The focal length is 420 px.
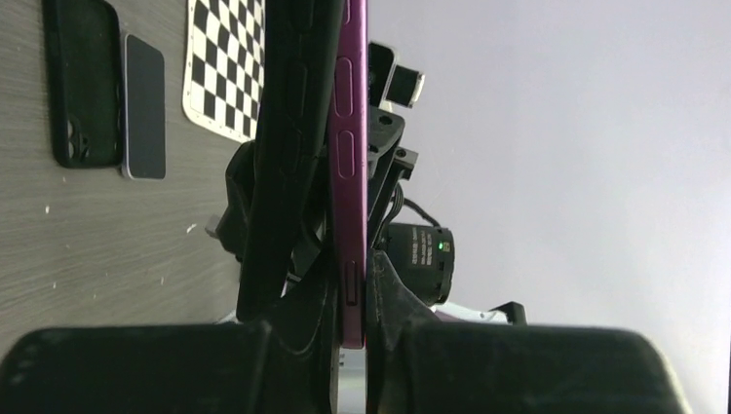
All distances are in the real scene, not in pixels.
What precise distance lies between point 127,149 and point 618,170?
83.4 cm

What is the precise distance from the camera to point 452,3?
82.2 cm

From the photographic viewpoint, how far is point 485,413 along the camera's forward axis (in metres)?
0.03

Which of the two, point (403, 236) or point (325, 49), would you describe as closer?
point (325, 49)

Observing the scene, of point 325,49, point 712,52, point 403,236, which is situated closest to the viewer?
point 325,49

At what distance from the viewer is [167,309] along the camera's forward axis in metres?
0.50

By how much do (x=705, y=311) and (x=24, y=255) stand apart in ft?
3.49

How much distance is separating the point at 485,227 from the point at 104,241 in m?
0.67

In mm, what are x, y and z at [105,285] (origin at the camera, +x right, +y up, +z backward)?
(-248, -75, -394)

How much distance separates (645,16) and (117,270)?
3.157 ft

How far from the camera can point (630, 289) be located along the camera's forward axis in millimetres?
834

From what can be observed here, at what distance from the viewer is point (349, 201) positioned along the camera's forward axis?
0.11 meters

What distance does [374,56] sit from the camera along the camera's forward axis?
249 mm

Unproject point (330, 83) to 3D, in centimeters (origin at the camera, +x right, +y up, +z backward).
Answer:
(-0.8, 2.8, -9.5)

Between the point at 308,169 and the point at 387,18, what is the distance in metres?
0.82

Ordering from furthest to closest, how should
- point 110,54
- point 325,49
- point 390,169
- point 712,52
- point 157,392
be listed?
point 712,52 > point 110,54 > point 390,169 > point 325,49 > point 157,392

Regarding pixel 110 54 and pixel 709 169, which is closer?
pixel 110 54

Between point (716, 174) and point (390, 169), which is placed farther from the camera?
point (716, 174)

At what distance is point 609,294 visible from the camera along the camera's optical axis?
0.84 m

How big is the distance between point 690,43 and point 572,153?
291 mm

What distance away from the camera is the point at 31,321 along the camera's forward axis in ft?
1.03

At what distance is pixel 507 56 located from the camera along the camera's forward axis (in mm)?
821

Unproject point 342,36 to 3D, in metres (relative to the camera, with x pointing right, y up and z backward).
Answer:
(-0.005, 0.038, -0.093)
